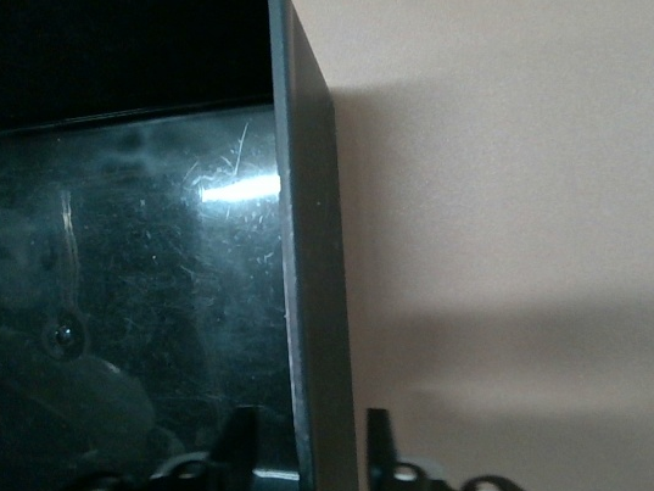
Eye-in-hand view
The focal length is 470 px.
Prompt: which is nearer, the surface at 76,143 or the surface at 627,46
Answer in a sentence.
Response: Comparing the surface at 76,143 with the surface at 627,46, the nearer to the camera is the surface at 627,46.

Prompt: Compare the depth of the surface at 301,369 and the surface at 119,38. Which is farther? Answer in a sentence.
Response: Comparing the surface at 301,369 with the surface at 119,38, the object at greater depth is the surface at 119,38.

Prompt: Depth estimate for the surface at 530,458, please. (Unit: m) Answer in a sentence.
Response: The surface at 530,458 lies at roughly 0.197 metres from the camera.

Prompt: Measure the straight-line distance from the surface at 76,143 to the surface at 301,369. (Unit: m) Answer in a sentence.
Response: A straight line from the surface at 76,143 to the surface at 301,369 would be 0.210 metres long.

